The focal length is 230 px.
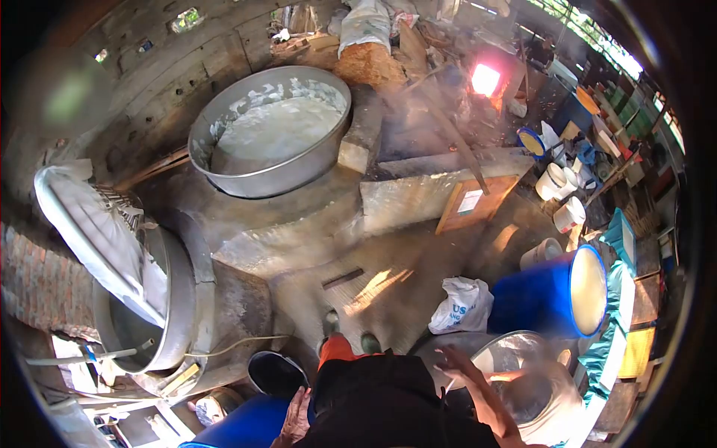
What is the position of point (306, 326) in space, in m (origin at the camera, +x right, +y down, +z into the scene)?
(-0.238, 0.645, 1.321)

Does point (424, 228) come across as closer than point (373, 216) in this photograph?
No

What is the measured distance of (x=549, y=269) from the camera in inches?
45.37

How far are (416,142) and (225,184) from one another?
43.74 inches

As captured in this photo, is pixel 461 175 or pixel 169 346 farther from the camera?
pixel 461 175

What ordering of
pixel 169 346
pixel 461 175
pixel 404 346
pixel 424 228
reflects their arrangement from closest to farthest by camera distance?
1. pixel 169 346
2. pixel 461 175
3. pixel 404 346
4. pixel 424 228

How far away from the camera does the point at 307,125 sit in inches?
52.22

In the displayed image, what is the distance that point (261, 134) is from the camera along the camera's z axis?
1.29 meters

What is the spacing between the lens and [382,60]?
143.6 centimetres

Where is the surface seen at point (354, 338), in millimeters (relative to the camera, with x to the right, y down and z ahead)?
(68, 729, 1319)

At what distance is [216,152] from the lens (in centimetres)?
128.5

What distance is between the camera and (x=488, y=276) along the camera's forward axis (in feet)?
4.92

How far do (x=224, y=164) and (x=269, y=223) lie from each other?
59.8 cm

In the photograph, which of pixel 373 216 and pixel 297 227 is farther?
pixel 373 216

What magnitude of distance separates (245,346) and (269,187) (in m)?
0.86

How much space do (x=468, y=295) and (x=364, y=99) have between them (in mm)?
1392

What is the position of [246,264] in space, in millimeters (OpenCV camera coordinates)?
(-536, 223, 1168)

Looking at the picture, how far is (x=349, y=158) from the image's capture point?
102.5 cm

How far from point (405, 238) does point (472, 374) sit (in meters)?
1.18

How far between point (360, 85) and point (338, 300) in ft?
4.36

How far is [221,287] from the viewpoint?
0.89 meters

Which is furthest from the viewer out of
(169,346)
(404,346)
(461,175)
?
(404,346)

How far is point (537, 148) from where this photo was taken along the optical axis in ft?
6.01
